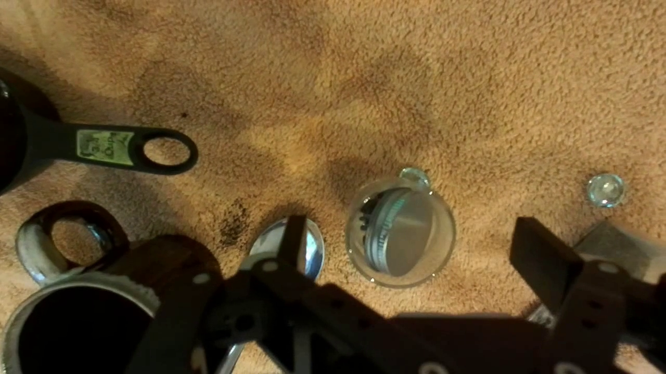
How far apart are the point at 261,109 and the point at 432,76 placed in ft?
0.33

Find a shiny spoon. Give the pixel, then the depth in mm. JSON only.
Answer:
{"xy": [314, 250], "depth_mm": 216}

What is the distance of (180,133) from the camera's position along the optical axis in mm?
192

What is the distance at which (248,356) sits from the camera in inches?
9.90

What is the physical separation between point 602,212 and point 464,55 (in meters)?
0.13

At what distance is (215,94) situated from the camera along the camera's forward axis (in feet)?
0.72

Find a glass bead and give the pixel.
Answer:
(415, 176)

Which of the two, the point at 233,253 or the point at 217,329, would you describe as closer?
the point at 217,329

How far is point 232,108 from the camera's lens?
0.22m

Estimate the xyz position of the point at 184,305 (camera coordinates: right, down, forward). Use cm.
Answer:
(-3.8, 3.0, 9.6)

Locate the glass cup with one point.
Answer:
(444, 244)

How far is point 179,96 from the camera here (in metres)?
0.22

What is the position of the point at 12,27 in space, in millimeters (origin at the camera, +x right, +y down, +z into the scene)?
(-179, -90, 213)

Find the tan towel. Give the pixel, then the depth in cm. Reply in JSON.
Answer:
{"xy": [468, 77], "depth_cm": 21.9}

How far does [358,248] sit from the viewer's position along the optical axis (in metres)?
0.19

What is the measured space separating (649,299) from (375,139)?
0.15 m

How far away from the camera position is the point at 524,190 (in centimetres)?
22.9

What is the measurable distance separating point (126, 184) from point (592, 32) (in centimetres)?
28.4

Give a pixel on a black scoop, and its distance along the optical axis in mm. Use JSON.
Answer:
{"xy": [103, 145], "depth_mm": 190}

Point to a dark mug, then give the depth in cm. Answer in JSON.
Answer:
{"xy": [162, 259], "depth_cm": 19.2}

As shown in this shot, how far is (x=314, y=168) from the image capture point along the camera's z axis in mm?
227

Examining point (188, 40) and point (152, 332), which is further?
point (188, 40)

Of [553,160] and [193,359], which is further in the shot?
[553,160]
